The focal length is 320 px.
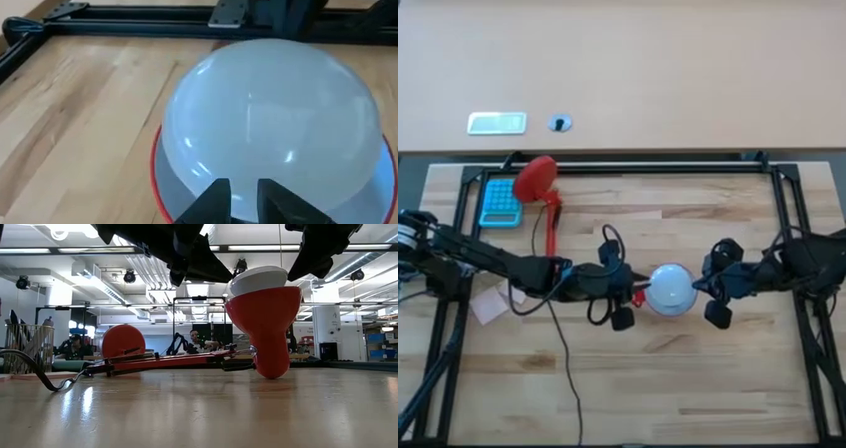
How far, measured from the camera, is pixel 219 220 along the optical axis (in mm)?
72

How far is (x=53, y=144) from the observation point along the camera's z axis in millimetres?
379

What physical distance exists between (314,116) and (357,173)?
0.030m

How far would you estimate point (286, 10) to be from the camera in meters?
0.173

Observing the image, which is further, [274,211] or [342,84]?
[342,84]

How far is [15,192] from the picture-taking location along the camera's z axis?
332mm

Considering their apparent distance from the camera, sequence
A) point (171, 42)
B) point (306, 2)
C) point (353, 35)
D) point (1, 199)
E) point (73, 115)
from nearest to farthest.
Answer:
point (306, 2)
point (1, 199)
point (73, 115)
point (353, 35)
point (171, 42)

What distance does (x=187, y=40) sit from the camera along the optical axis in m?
0.524

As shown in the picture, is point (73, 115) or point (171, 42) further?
point (171, 42)

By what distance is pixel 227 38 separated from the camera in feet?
1.660

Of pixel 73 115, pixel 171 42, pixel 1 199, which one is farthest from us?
pixel 171 42

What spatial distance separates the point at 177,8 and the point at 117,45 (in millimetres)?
123

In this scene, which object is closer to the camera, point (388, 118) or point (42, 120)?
point (388, 118)

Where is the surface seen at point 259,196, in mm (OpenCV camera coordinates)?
(18, 26, 96)

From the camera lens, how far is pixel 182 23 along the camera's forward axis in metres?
0.532

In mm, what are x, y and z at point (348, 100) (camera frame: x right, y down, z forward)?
(68, -5, 144)

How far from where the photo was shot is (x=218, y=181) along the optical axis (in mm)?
101

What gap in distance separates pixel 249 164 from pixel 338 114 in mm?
47

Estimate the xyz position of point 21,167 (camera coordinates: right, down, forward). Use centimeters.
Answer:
(-19.3, 6.1, 35.7)

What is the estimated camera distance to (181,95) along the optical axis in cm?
14.9

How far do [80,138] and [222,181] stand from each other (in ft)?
1.034

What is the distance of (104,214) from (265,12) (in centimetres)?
34.6

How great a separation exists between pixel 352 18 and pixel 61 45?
0.456 meters
